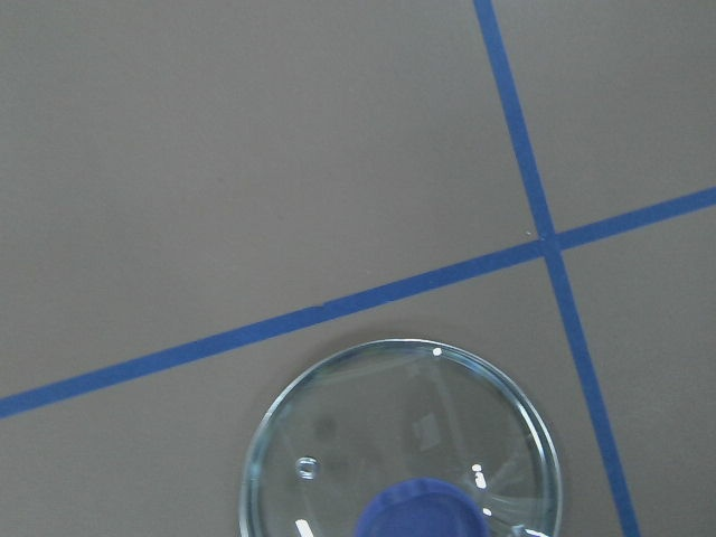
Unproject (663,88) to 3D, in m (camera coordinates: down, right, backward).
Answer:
(-0.104, 0.174, -0.295)

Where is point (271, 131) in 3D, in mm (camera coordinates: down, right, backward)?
(-74, -46, -278)

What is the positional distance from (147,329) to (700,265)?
312mm

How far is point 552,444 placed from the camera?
29.2 cm

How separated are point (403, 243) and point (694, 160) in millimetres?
175

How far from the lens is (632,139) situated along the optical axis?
0.964ft

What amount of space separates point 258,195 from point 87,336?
0.381 feet

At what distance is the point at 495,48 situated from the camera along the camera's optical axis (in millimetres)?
286

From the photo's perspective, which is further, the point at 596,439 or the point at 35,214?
the point at 596,439

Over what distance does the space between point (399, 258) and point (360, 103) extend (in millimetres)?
87

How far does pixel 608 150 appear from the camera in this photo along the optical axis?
293mm

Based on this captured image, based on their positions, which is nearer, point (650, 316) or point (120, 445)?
point (120, 445)

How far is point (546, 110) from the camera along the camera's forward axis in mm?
289

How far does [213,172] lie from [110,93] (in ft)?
0.22

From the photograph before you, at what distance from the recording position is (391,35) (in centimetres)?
28.1

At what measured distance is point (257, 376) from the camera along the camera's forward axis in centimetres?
27.9

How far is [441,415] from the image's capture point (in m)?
0.29

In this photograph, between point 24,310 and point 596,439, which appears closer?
point 24,310

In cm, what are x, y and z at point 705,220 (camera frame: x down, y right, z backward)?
(-2.9, 20.0, -29.8)

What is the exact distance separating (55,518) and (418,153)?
0.905 feet

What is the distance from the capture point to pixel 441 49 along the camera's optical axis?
28.4 cm
